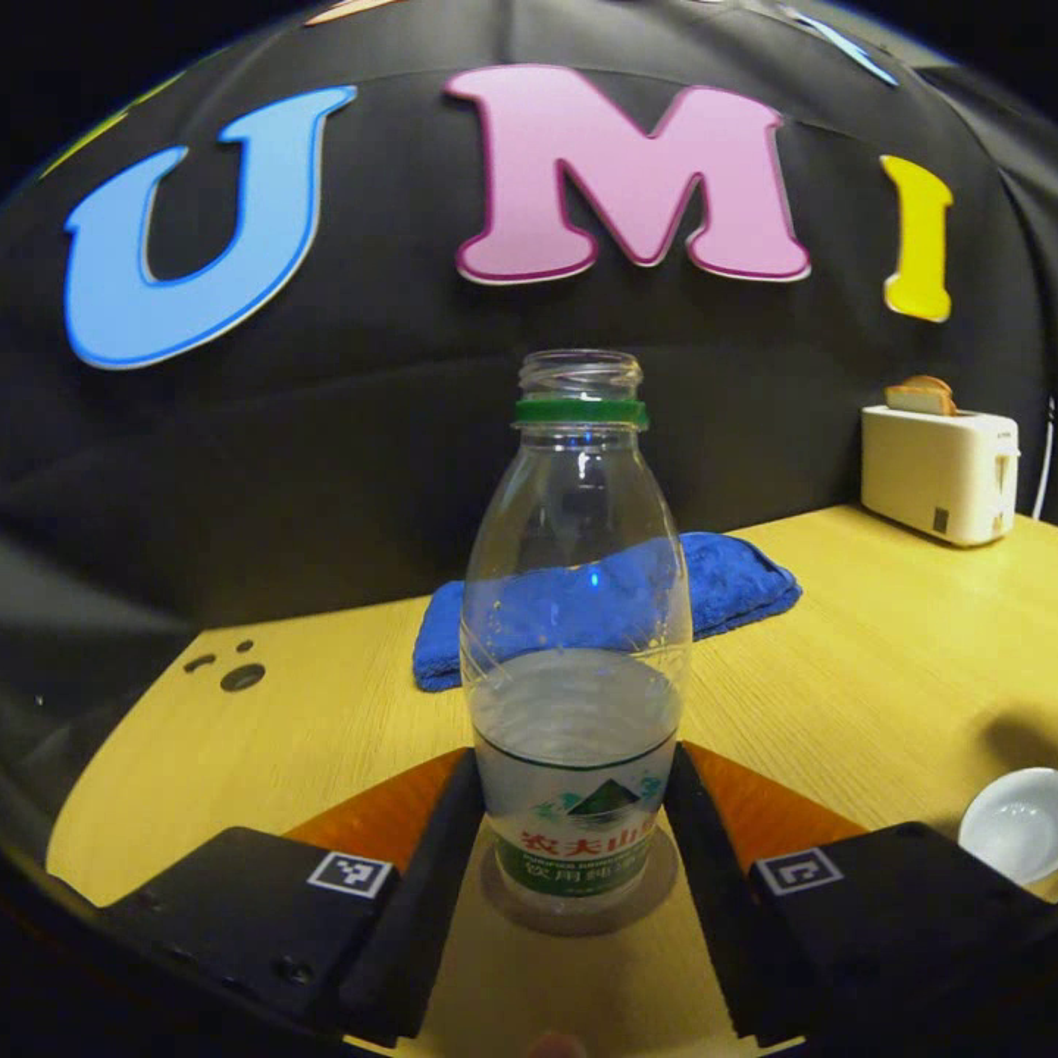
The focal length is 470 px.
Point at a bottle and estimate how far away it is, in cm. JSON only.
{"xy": [578, 597], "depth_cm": 9.6}
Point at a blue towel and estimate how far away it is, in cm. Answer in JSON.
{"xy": [747, 589], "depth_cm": 37.2}
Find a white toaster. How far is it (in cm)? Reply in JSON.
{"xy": [936, 457], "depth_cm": 41.7}
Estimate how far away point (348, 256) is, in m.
0.29
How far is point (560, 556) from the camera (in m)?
0.10
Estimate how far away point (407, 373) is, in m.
0.37
